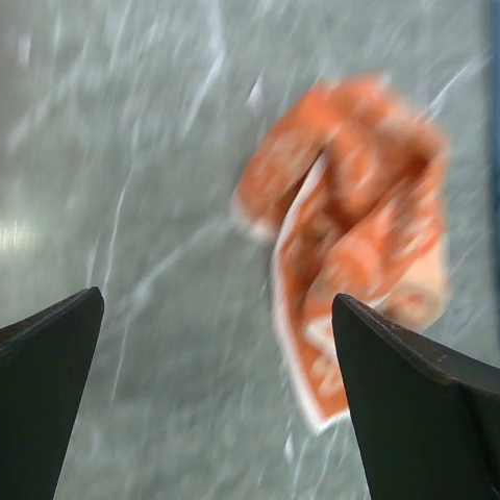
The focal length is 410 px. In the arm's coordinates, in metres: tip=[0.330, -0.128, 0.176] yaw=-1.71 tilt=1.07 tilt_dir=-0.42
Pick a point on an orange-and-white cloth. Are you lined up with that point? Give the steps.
Orange-and-white cloth: pixel (341, 184)
Going straight down, the gripper lands at: (125, 299)
Offset right in the picture ≈ 0.126 m
Offset up in the picture ≈ 0.079 m
Picture right, in the arm's axes = (cos(yaw), sin(yaw)) = (cos(-1.71), sin(-1.71)) = (-0.139, -0.990)
Picture up, in the arm's axes = (-sin(yaw), cos(yaw)) = (0.990, -0.139)
Move = offset right × picture right + offset up × picture up = 0.126 × (-0.139, -0.990) + 0.079 × (0.990, -0.139) = (0.061, -0.136) m
Goal = tip + move = (0.330, -0.128) + (0.061, -0.136) = (0.391, -0.264) m
Distance to move = √(0.061² + (-0.136)²) = 0.149 m
Lined up (within 0.02 m)? 0.149 ≥ 0.02, so no
